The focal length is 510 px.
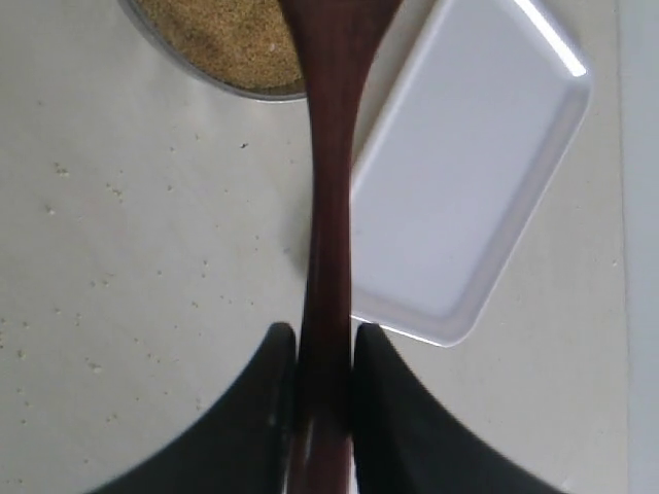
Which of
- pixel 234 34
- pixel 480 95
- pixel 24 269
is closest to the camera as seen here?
pixel 234 34

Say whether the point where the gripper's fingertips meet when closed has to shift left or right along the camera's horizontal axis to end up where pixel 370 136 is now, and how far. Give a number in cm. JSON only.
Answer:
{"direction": "right", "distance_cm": 2.8}

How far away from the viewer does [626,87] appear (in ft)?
1.520

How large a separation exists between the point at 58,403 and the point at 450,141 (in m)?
0.300

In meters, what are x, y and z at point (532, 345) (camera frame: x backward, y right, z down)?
(-0.523, 0.211, 0.123)

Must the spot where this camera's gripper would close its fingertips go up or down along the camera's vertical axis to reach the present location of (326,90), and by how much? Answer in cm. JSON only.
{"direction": "up", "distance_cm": 6.1}

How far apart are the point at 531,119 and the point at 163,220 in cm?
30.1

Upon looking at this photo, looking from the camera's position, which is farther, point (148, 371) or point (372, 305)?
point (372, 305)

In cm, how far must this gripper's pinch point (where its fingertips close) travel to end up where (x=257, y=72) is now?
14.8

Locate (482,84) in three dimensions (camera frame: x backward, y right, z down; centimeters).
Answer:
(-37.2, 11.3, -10.2)

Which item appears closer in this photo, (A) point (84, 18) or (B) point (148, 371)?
(A) point (84, 18)

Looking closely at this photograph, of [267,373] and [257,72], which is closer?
[267,373]

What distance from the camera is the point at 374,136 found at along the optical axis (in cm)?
32.7

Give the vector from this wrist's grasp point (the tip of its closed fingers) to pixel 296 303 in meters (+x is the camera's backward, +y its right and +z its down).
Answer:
(-0.224, -0.021, 0.021)

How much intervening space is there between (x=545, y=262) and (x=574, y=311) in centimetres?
9.7

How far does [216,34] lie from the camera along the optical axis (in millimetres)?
211

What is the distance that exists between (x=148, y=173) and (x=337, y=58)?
0.598 ft

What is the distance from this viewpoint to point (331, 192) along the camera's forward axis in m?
0.109

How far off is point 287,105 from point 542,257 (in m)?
0.311

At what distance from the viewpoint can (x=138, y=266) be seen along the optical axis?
27.9cm

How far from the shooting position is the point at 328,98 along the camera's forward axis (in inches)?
4.36

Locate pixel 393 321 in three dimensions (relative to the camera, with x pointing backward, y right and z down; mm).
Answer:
(-396, 52, 75)

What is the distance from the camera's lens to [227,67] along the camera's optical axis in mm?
217

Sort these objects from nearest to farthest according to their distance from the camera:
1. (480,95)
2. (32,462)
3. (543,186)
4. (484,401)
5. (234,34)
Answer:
(234,34), (32,462), (480,95), (543,186), (484,401)

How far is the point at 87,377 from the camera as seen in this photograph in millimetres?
283

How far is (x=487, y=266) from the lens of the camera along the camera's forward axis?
43.9 centimetres

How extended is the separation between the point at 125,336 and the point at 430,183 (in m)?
0.230
